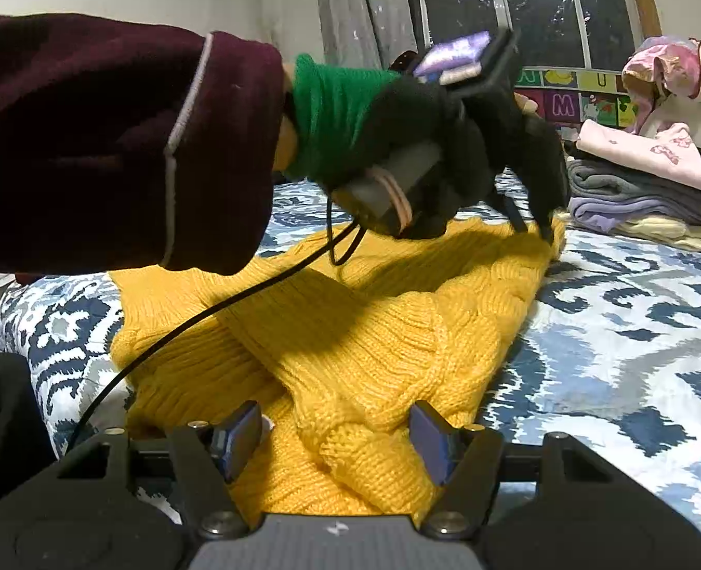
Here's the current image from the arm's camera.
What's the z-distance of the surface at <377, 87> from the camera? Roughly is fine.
About 19 cm.
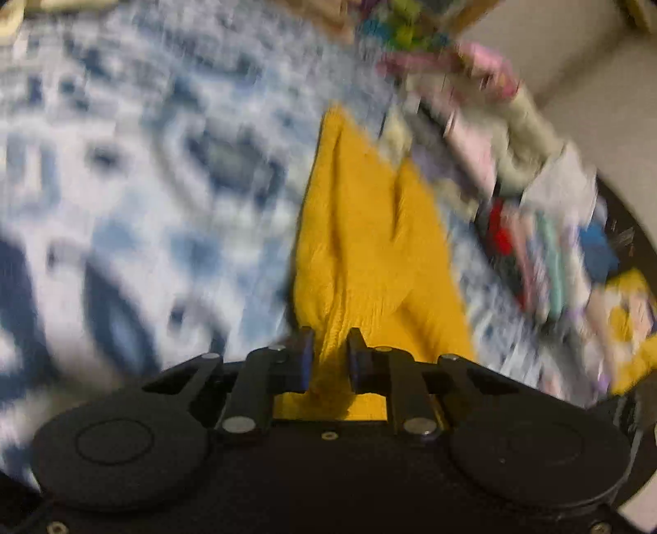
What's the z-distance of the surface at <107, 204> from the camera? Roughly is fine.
About 14 cm.
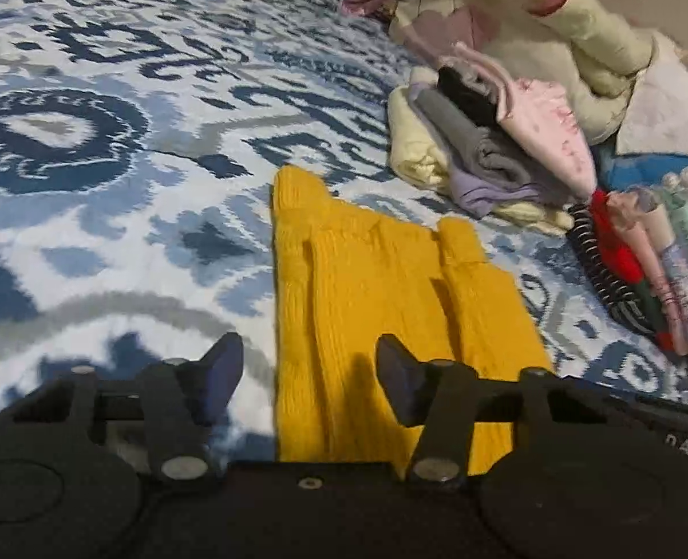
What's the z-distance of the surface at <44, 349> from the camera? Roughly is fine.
About 15 cm.
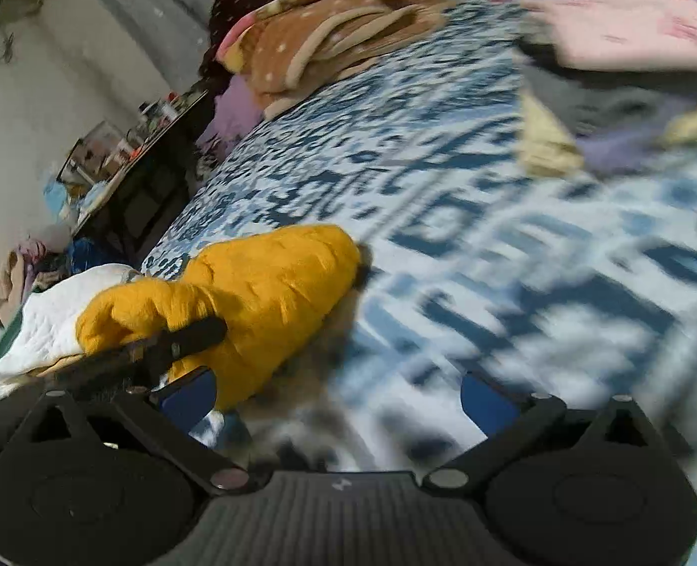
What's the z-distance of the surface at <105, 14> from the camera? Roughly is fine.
About 125 cm.
